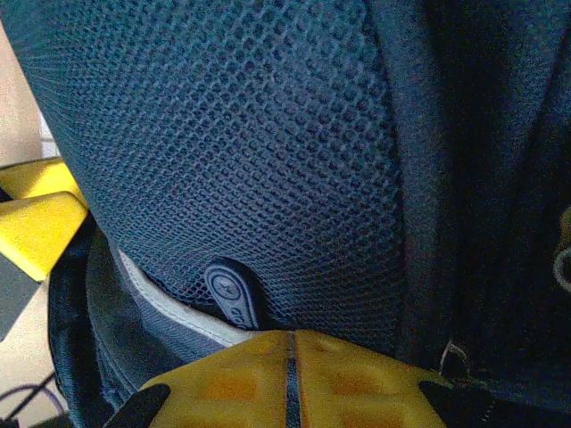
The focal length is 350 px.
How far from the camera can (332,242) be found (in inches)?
2.90

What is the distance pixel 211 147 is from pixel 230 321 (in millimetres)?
51

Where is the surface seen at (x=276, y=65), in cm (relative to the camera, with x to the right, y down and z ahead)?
(-0.2, -2.6, 6.1)

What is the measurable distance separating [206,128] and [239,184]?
0.013 meters

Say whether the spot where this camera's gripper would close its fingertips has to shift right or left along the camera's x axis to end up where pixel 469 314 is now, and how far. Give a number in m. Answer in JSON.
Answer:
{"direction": "right", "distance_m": 0.039}

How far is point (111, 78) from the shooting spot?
0.078 meters

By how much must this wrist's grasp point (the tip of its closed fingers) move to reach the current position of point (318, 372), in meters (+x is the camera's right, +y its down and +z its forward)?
(0.004, -0.005, -0.025)

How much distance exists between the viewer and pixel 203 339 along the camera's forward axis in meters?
0.106

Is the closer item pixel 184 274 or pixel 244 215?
pixel 244 215

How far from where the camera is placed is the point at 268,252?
82mm

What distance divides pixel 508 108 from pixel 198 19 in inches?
2.27

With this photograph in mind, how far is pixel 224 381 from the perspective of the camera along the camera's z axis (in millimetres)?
70

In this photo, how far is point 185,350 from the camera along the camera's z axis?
0.389ft

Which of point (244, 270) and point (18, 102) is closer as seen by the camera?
point (244, 270)

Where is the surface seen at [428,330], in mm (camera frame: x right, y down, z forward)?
(31, 24, 75)

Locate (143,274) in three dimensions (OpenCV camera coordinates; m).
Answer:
(-0.046, 0.018, 0.114)

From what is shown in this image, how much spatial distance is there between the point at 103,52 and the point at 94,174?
0.036 m

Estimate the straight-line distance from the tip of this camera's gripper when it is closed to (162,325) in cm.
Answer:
5.1

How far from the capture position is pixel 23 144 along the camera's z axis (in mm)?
583

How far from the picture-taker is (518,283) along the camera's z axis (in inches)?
2.82

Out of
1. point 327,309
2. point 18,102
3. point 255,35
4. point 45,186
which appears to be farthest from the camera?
point 18,102

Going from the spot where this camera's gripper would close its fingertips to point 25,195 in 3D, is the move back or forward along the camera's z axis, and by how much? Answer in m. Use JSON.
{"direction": "forward", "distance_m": 0.120}

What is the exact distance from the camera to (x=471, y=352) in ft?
0.257

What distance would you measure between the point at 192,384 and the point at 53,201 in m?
0.138

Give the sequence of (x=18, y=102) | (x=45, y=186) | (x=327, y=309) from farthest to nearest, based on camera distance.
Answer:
(x=18, y=102)
(x=45, y=186)
(x=327, y=309)

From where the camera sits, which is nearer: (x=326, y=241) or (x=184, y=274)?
(x=326, y=241)
